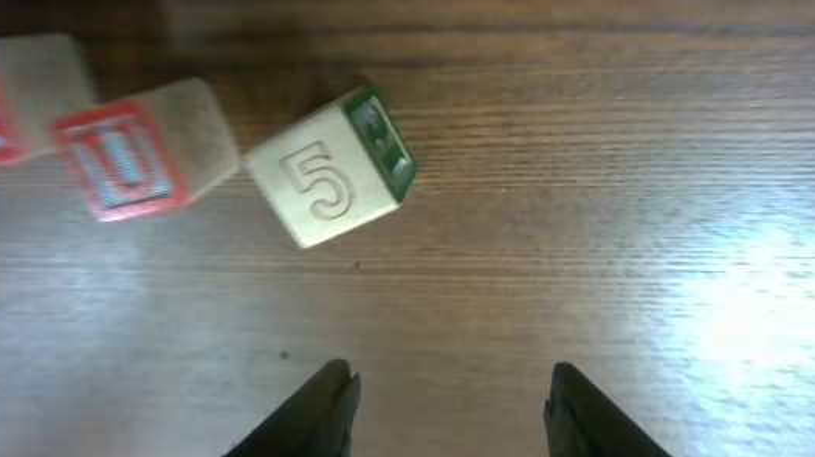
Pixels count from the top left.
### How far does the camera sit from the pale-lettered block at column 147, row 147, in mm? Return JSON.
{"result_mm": 134}

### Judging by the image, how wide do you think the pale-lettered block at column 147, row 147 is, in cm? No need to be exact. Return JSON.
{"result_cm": 3}

